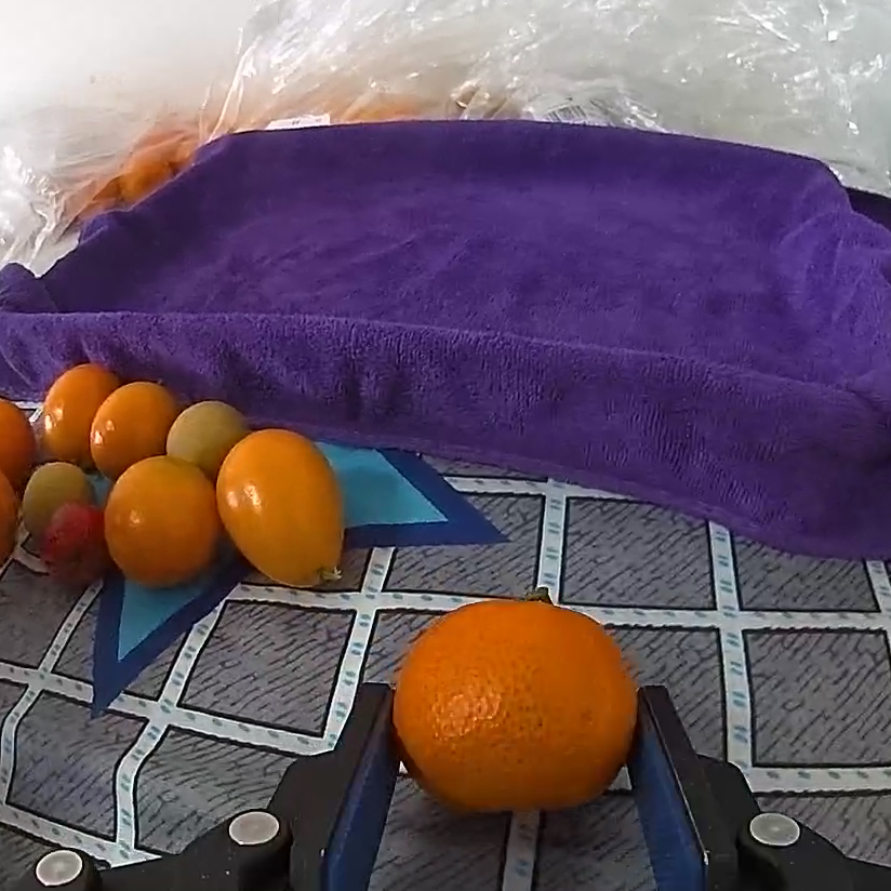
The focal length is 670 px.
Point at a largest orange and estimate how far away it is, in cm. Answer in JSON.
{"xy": [515, 706], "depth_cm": 9.7}
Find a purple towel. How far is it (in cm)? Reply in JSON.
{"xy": [653, 316], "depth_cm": 22.4}
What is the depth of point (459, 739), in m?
0.10
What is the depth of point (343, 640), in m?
0.15
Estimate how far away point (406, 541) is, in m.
0.17
